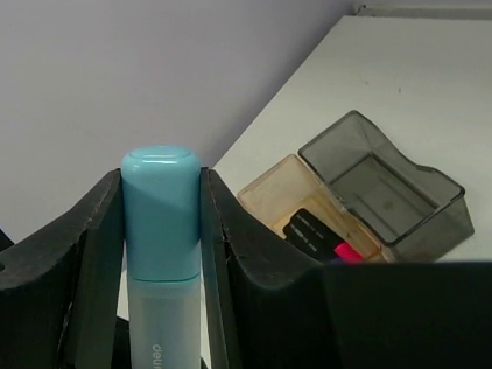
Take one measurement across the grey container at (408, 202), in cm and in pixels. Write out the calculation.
Actual span: about 16.6 cm
Edge pixels: (333, 125), (453, 248)
Span in pixels = sqrt((453 - 333)^2 + (248 - 125)^2) = 172 px
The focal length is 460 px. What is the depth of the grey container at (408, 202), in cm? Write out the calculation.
Distance from the camera = focal length * actual span / span in pixels = 460 * 16.6 / 172 = 44.4 cm
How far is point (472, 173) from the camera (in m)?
0.45
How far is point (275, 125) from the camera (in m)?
0.66
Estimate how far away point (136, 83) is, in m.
0.61
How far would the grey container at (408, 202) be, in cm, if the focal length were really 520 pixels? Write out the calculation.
Distance from the camera = focal length * actual span / span in pixels = 520 * 16.6 / 172 = 50.2 cm
